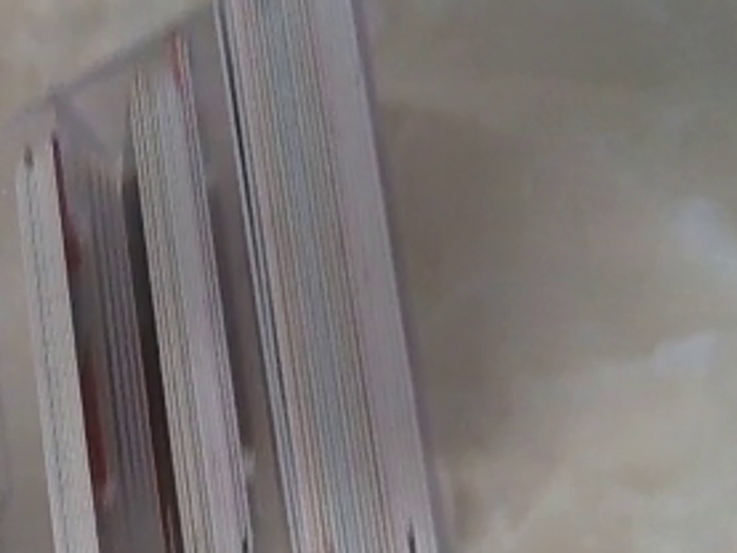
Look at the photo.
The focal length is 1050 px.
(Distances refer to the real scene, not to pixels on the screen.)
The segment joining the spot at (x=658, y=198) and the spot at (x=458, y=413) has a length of 6 cm.
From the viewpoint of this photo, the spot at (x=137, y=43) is 26 cm away.
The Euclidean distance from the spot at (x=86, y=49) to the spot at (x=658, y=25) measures 14 cm.
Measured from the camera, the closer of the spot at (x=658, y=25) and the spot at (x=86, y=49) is the spot at (x=658, y=25).
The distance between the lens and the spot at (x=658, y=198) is 21 cm.
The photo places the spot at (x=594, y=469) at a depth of 20 cm.
